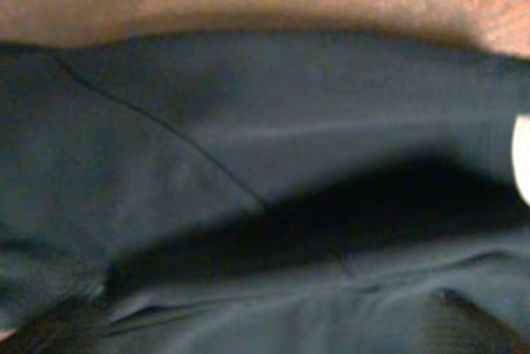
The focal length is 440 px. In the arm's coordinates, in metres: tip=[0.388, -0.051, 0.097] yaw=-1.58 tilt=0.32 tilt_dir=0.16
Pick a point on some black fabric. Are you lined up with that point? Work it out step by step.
Black fabric: pixel (256, 178)
Going straight down, the gripper lands at: (279, 199)
Gap right in the picture ~ -0.011 m
Gap up in the picture ~ 0.010 m
Picture right, in the arm's axes = (cos(yaw), sin(yaw)) = (cos(-1.58), sin(-1.58)) = (-0.009, -1.000)
Picture up, in the arm's axes = (-sin(yaw), cos(yaw)) = (1.000, -0.009)
Move = gap right * picture right + gap up * picture up = -0.011 * (-0.009, -1.000) + 0.010 * (1.000, -0.009) = (0.010, 0.011) m
Target = tip + move = (0.388, -0.051) + (0.010, 0.011) = (0.398, -0.040) m
Distance to move = sqrt(0.010**2 + 0.011**2) = 0.015 m
Lined up (within 0.02 m)? 0.015 < 0.02, so yes
